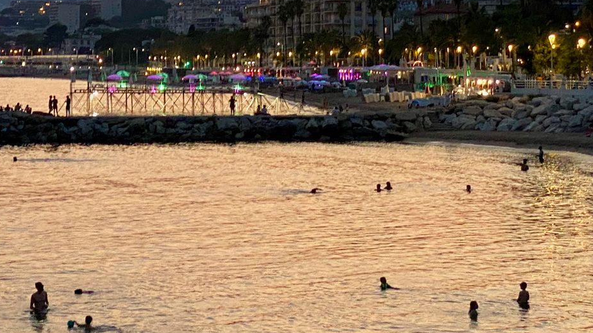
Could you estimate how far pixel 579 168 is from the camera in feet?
192

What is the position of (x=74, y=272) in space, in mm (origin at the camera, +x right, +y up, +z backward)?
(-5911, -2852, -30030)

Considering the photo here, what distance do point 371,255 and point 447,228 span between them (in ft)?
21.3

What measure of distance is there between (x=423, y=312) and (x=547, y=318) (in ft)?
8.46

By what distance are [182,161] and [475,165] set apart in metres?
16.9

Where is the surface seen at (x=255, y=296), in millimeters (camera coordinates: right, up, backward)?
(-992, -3093, -27207)

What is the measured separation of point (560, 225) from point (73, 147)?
45578mm

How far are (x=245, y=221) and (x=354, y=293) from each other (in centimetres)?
1396

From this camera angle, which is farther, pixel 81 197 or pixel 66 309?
pixel 81 197

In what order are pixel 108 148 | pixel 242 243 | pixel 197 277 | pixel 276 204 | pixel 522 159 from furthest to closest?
1. pixel 108 148
2. pixel 522 159
3. pixel 276 204
4. pixel 242 243
5. pixel 197 277

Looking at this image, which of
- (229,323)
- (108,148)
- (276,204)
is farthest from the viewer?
(108,148)

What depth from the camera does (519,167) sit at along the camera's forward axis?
6073cm

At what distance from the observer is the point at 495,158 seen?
66.3 metres

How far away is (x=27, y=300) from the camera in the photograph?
86.8 ft

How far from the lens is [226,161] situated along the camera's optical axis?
6693 cm

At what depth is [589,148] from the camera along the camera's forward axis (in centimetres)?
6678

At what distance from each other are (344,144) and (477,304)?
54162 mm

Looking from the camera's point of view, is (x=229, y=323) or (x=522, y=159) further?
(x=522, y=159)

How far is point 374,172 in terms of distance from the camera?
59368 mm

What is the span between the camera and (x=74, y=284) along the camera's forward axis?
93.2 ft

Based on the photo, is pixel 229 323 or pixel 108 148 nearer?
pixel 229 323

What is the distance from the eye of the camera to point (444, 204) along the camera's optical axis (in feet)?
149

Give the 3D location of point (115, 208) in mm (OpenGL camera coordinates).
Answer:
(-7137, -1670, -44310)
